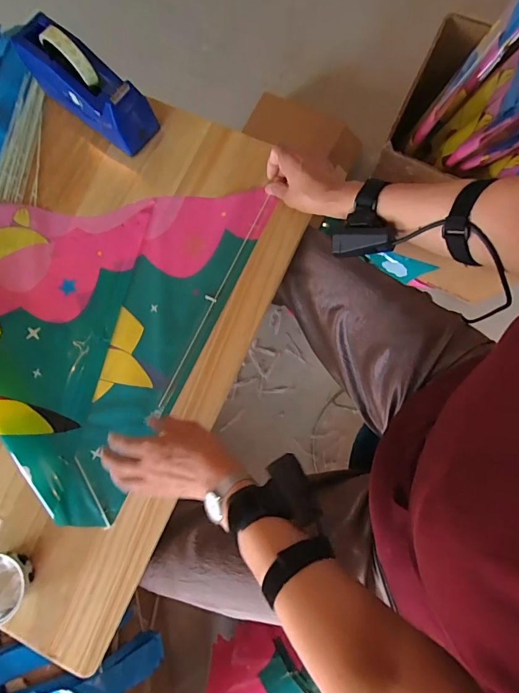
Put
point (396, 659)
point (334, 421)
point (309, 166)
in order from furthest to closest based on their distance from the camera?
point (334, 421), point (309, 166), point (396, 659)

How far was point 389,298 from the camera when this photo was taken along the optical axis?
54.8 cm

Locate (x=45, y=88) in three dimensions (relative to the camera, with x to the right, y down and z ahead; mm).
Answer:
(-344, -415, 612)

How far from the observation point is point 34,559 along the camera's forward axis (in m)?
0.53

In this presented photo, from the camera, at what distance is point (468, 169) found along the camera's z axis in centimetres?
67.0

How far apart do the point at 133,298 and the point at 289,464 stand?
0.34 meters

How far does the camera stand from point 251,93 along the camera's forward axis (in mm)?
1514

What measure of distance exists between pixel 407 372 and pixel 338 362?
10.6 centimetres

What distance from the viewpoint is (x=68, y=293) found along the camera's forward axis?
0.59 metres

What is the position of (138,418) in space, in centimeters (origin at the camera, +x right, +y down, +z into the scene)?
(-17.0, 10.1, 54.9)

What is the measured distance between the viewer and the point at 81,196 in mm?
616

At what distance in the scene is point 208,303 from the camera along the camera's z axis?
568 millimetres

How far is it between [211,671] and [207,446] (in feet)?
2.12

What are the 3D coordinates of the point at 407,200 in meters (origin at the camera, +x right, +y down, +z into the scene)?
(0.165, -0.163, 0.429)

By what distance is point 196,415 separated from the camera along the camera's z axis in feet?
1.73

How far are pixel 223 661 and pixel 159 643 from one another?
0.16m

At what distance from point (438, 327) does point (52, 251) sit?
1.910 ft

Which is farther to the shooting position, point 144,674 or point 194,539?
point 144,674

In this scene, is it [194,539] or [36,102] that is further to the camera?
[36,102]

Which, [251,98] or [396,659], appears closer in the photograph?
[396,659]

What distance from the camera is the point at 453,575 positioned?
0.20 metres

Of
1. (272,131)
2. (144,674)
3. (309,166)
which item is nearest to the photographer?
(309,166)

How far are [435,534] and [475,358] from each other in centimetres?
36.9
